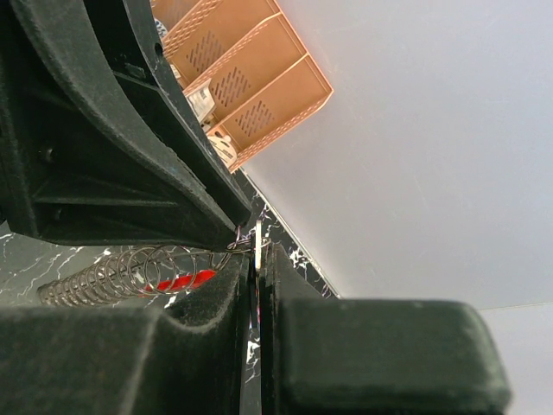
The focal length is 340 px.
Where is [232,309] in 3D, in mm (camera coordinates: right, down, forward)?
(-10, 22, 77)

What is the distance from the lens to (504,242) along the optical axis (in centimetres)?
66.1

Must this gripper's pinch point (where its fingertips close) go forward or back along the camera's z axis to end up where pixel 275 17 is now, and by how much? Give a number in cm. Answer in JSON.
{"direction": "forward", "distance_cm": 41.9}

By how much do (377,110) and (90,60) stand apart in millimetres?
609

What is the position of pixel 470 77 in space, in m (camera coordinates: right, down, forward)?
(0.317, -0.218, 0.551)

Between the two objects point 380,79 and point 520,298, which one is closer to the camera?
point 380,79

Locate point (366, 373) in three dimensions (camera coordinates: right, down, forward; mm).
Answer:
(8, 15, 30)

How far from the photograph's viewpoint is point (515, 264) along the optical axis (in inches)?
26.46

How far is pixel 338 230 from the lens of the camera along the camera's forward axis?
0.81 meters

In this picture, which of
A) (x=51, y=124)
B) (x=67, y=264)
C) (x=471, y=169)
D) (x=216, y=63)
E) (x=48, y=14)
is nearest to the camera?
(x=48, y=14)

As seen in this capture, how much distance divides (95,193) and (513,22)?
2.036 ft

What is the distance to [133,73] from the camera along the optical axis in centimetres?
11.8

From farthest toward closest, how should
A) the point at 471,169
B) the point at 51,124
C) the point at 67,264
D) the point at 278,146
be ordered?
1. the point at 278,146
2. the point at 471,169
3. the point at 67,264
4. the point at 51,124

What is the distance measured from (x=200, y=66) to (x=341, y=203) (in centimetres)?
41.7

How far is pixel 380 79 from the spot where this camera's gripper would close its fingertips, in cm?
55.6

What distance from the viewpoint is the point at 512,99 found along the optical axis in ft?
1.78

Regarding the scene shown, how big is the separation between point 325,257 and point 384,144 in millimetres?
331

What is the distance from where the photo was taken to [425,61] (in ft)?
1.85

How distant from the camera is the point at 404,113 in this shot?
61.9cm

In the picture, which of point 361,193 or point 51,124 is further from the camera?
point 361,193

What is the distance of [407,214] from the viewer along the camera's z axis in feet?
2.36

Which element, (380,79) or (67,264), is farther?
(380,79)

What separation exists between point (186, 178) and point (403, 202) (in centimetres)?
65.0

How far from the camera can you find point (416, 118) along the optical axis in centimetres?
61.5

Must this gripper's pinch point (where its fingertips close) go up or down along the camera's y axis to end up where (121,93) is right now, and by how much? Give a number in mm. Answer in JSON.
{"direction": "up", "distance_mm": 54}

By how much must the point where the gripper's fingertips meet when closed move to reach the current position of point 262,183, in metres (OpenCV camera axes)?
(-0.028, -0.081, 0.668)

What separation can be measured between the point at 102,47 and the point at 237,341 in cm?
10.4
